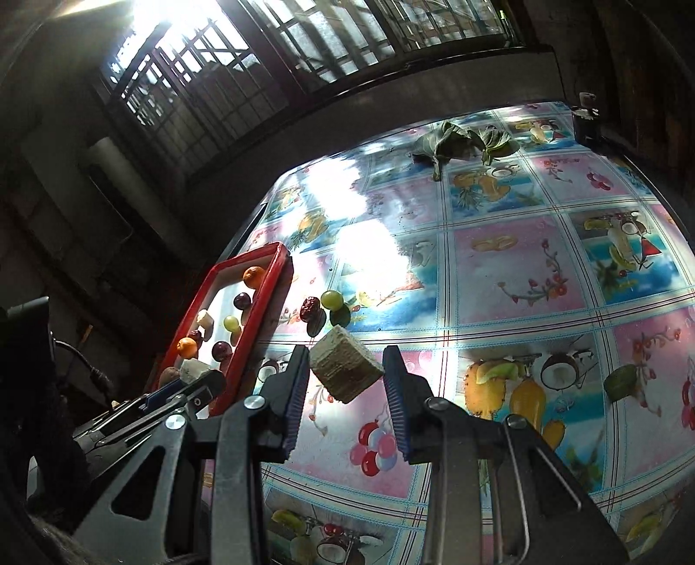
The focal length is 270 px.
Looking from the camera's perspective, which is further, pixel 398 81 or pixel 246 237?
pixel 398 81

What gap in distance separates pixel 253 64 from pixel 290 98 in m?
0.37

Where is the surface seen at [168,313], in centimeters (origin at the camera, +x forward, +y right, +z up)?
(147.8, -115.4, -17.8)

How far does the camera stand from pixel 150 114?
130.6 centimetres

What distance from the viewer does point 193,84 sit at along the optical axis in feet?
3.91

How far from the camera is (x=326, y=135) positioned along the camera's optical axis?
1232 millimetres

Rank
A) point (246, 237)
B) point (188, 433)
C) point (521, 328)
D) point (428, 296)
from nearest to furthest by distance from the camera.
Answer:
1. point (188, 433)
2. point (521, 328)
3. point (428, 296)
4. point (246, 237)

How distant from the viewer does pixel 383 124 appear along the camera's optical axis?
1.13 metres

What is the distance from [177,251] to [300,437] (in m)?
1.94

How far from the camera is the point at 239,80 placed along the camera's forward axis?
1208 millimetres

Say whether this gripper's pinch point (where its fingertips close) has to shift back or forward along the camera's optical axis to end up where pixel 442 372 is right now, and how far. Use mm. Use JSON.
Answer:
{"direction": "forward", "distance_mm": 67}

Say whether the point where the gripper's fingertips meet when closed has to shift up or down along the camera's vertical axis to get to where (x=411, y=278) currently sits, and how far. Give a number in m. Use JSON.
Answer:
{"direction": "up", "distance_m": 0.044}

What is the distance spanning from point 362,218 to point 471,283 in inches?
8.27

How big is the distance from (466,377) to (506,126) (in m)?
0.47

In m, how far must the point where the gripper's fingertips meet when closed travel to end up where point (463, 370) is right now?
0.11

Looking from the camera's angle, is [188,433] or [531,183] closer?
[188,433]

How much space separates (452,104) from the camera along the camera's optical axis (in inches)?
37.99

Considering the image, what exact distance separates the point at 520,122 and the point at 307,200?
0.48 m

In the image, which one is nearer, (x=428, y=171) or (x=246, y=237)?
(x=428, y=171)

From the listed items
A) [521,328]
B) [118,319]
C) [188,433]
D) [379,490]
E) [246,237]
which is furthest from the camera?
[118,319]

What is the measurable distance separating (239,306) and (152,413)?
275 millimetres

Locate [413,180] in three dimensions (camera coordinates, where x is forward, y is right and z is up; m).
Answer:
(0.404, 0.113, 0.173)

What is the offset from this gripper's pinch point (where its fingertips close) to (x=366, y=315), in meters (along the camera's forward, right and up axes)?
(0.145, 0.022, 0.006)

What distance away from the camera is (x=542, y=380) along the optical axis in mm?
148

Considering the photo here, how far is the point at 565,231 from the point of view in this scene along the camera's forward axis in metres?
0.21

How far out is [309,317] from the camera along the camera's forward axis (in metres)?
0.30

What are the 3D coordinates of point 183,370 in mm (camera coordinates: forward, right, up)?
(175, -127, -66)
